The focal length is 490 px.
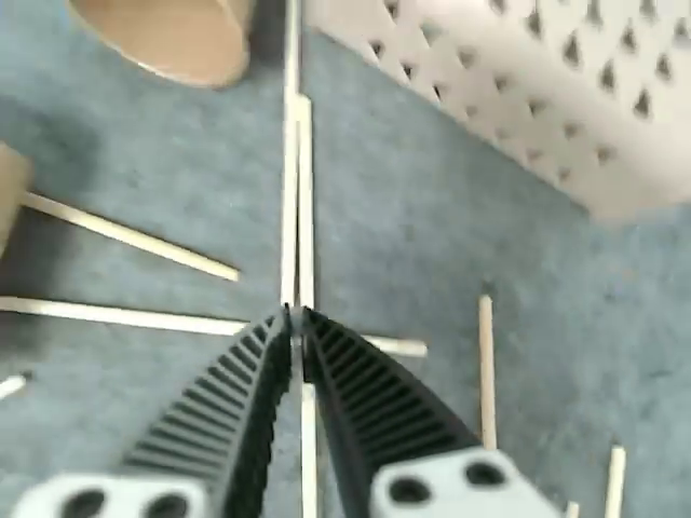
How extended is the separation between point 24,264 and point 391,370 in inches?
7.01

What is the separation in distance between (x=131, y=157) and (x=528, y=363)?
7.98 inches

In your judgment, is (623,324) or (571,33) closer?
(571,33)

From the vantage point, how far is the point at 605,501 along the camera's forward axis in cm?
22.4

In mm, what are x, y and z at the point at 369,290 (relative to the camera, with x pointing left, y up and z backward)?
(-12, -14, -222)

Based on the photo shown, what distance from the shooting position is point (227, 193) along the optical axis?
8.62 inches

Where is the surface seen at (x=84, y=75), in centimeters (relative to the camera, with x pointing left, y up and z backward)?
(11.5, 8.3, -21.7)

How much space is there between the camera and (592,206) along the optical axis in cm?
22.6

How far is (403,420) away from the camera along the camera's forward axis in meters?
0.091

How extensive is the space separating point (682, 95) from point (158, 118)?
208 millimetres

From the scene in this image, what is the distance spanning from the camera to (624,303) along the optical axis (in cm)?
23.6

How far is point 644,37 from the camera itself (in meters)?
0.172

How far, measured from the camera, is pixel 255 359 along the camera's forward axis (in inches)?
4.33

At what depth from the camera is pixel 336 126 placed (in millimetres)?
227

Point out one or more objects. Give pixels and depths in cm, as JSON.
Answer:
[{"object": "grey carpet", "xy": [485, 269], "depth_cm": 22.9}, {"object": "beige plastic basket", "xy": [519, 96], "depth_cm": 19.0}, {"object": "toppled paper cup", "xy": [162, 32], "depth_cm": 21.6}]

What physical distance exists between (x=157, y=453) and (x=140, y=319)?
13.2 centimetres
